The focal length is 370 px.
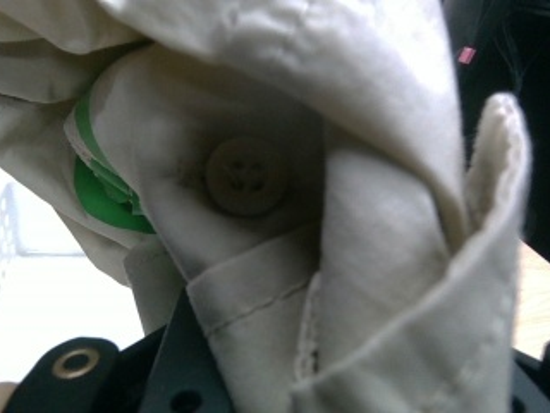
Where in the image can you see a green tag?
(100, 202)

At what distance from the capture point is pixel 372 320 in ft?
0.189

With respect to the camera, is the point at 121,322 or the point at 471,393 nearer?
the point at 471,393

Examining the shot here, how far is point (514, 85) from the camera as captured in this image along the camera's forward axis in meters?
1.386

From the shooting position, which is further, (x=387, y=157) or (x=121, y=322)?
(x=121, y=322)

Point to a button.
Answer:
(244, 178)

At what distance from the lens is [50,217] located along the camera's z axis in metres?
0.300

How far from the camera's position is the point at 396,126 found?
60mm

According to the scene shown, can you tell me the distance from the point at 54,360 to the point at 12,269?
11.32 inches

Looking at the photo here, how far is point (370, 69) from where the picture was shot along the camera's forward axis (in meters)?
0.059

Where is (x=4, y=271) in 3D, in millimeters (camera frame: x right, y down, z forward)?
(-209, 50, 276)

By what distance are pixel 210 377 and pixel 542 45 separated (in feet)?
5.560

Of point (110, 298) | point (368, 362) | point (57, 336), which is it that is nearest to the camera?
point (368, 362)

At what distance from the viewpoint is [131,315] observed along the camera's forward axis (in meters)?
0.294

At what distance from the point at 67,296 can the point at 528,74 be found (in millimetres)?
1619

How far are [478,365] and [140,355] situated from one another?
6.1 centimetres

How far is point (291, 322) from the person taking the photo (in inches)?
2.59

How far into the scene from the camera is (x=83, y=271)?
0.315m

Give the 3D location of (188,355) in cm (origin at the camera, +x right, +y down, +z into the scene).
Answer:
(-1.6, 2.7, 6.7)
